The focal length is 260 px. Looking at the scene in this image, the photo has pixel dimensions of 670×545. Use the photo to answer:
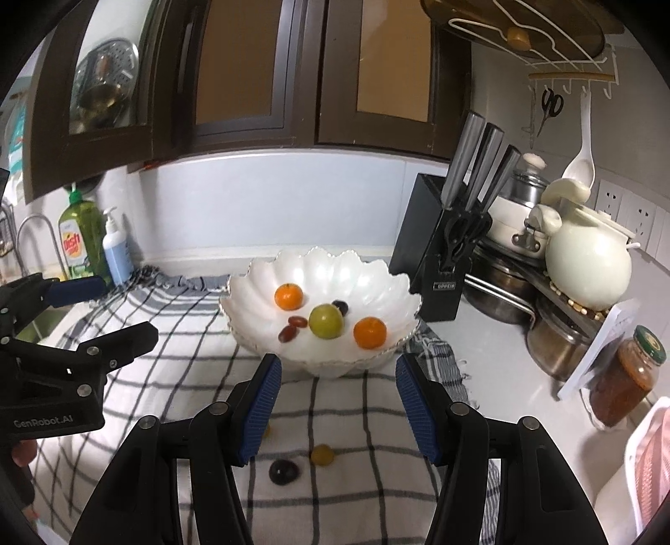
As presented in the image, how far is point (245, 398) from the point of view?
0.081 meters

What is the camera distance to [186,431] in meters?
0.064

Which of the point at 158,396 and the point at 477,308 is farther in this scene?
the point at 477,308

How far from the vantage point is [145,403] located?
0.229m

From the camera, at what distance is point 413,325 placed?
1.009ft

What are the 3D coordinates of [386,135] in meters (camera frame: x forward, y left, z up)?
(0.475, -0.102, 0.326)

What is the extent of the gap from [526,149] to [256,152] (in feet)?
1.830

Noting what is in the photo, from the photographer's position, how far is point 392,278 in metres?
0.417

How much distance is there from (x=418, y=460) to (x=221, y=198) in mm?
515

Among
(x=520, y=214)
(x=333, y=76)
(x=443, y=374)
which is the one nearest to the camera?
(x=443, y=374)

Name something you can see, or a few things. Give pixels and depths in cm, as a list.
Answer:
- small yellow fruit (323, 455): 20.3 cm
- dark grape (284, 472): 18.0 cm

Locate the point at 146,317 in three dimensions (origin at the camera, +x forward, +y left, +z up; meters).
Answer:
(0.366, 0.344, -0.052)

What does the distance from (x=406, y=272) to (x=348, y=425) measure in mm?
268

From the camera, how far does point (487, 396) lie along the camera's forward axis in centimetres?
27.8

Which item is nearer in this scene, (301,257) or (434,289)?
(434,289)

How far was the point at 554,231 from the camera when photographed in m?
0.214

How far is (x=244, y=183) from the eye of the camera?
0.432 meters

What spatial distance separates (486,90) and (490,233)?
0.341m
